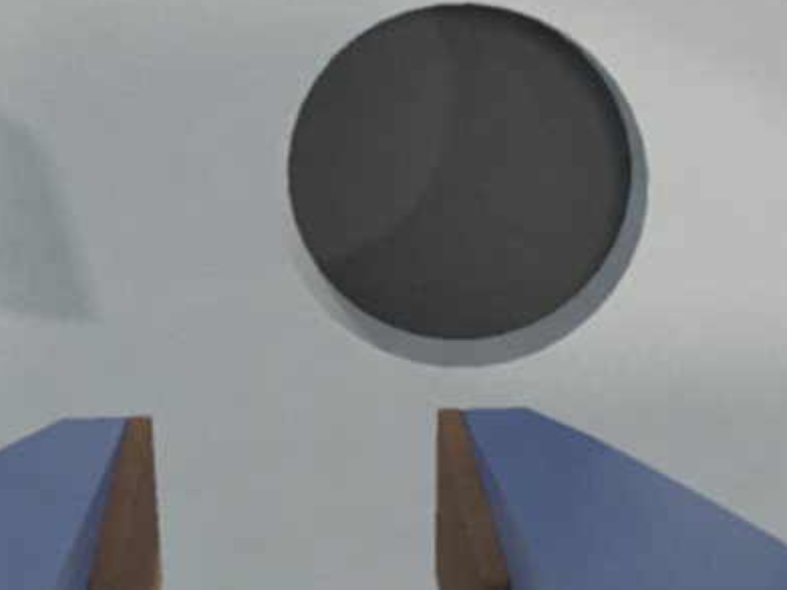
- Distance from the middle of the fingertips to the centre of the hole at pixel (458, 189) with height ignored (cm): 3.0
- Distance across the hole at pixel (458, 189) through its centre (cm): 4.1
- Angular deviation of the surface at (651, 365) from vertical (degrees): 90
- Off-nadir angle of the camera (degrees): 14
